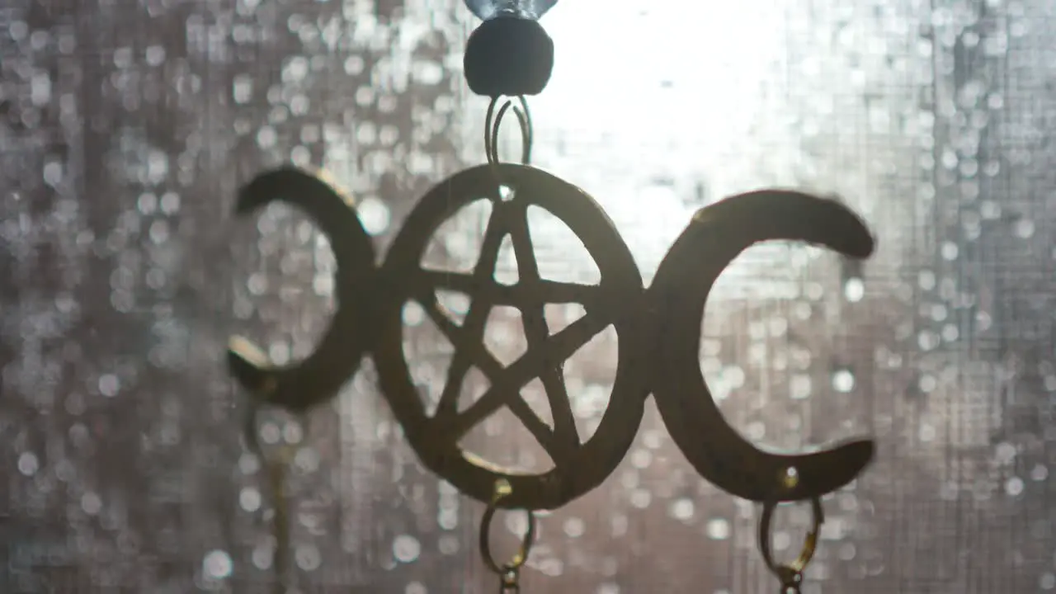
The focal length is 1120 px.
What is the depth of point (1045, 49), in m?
0.120
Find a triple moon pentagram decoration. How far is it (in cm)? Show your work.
Position in the image: (545, 354)
Opposite edges: (233, 338), (872, 444)
Size in the image = sqrt((872 - 233)^2 + (444 - 338)^2) = 648 px
True size: about 5.9 cm
Depth = focal length * true size / size in the image = 1120 * 5.9 / 648 = 10.2 cm
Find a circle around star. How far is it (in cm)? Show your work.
Position in the image: (542, 345)
Opposite edges: (491, 167), (542, 506)
Size in the image = sqrt((542 - 491)^2 + (506 - 167)^2) = 343 px
True size: about 3.1 cm
Depth = focal length * true size / size in the image = 1120 * 3.1 / 343 = 10.1 cm
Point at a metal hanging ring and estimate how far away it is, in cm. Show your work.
Position in the image: (486, 539)
Opposite edges: (498, 480), (509, 587)
Size in the image = sqrt((509 - 498)^2 + (587 - 480)^2) = 108 px
True size: about 1.0 cm
Depth = focal length * true size / size in the image = 1120 * 1.0 / 108 = 10.4 cm
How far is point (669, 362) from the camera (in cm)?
9.8
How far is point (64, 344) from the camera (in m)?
0.132
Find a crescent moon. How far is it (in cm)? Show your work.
Position in the image: (683, 342)
Opposite edges: (742, 195), (742, 497)
Size in the image = 497 - 195 = 302 px
True size: about 2.6 cm
Depth = focal length * true size / size in the image = 1120 * 2.6 / 302 = 9.6 cm
